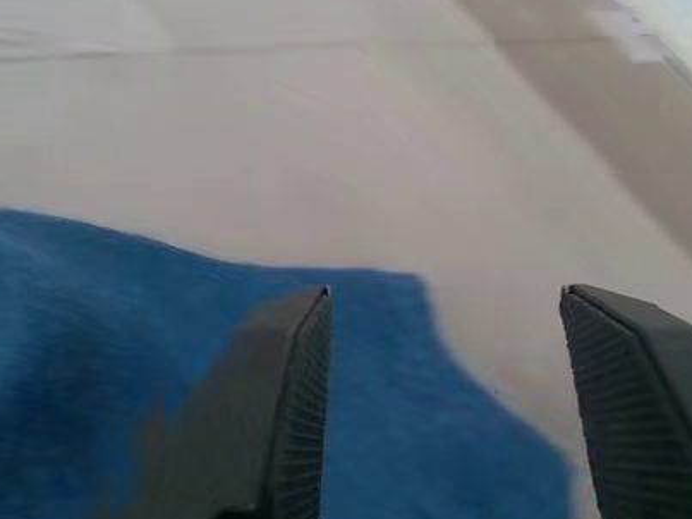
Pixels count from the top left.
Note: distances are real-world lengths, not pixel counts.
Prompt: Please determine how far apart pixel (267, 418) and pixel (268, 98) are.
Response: about 178 millimeters

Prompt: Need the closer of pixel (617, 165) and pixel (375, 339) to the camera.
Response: pixel (375, 339)

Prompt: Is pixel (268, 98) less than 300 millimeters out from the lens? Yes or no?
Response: yes

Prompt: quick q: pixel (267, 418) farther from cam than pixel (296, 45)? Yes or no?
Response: no

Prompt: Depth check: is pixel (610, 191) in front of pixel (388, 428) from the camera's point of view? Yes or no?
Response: no

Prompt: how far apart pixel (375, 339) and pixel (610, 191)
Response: about 183 millimeters

